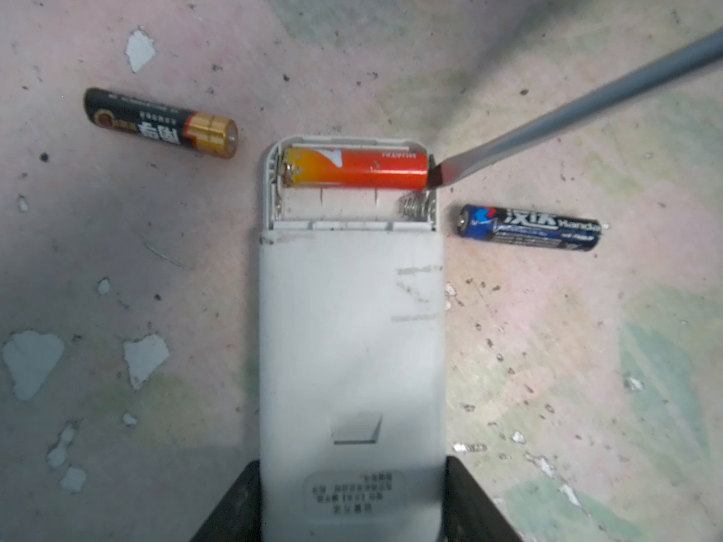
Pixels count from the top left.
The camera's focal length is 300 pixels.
Q: What's the depth to the blue battery at 532,227?
A: 0.097 metres
Q: The point at 137,509 — depth?
A: 0.088 metres
Q: what depth is the black-and-gold battery at 160,121 at
A: 0.093 metres
Q: Work out how far the point at 608,219 is from the camera's viewpoint.
A: 0.109 metres
Q: Find the distance between the point at 579,76 and the camera.
A: 0.113 metres
